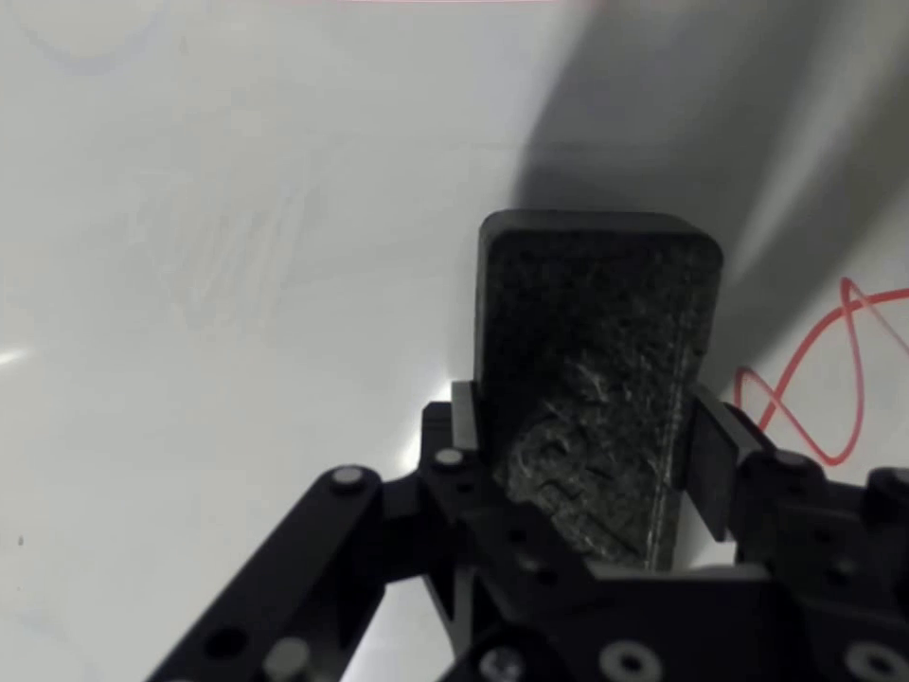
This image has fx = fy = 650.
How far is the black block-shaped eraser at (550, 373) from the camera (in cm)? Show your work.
Physical span: about 4.9 cm
Opposite edges: (474, 360), (687, 398)
Apparent span = sqrt((687 - 474)^2 + (398 - 360)^2) = 216 px
Distance = focal length * physical span / apparent span = 650 * 4.9 / 216 = 14.7 cm
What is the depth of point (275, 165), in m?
0.18
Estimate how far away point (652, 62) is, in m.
0.16
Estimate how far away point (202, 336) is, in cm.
19.5
